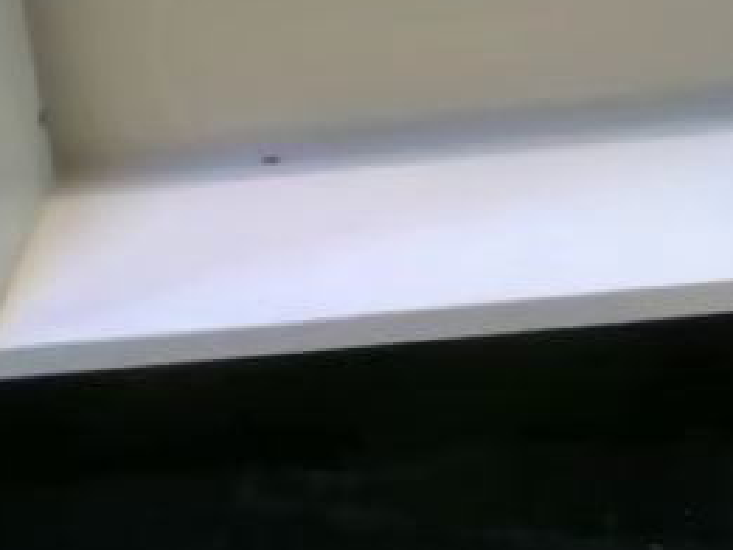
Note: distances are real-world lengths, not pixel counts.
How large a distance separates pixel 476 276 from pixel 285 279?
0.222 feet

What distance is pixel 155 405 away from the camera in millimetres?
423

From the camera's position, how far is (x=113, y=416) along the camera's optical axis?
16.40 inches

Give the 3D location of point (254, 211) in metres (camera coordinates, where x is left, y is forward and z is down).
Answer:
(0.050, 0.398, -0.027)

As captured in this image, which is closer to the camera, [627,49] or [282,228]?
[282,228]

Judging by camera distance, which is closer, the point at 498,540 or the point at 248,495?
the point at 498,540

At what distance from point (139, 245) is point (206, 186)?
66mm

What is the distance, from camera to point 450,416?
41.2 cm

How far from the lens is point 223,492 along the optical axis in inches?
14.44

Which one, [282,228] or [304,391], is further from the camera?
[304,391]

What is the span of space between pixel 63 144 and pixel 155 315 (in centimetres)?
18.4

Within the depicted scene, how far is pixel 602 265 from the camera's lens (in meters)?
0.341

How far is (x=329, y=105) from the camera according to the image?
47.8cm

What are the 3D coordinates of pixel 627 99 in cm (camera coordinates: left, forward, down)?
(-13.0, 50.4, -9.0)

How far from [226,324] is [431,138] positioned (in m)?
0.197

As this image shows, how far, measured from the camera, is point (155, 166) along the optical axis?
0.453 m

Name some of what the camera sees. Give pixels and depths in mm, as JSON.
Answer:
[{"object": "shelf", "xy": [523, 231], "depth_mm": 369}]

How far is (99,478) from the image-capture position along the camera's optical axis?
37.6cm
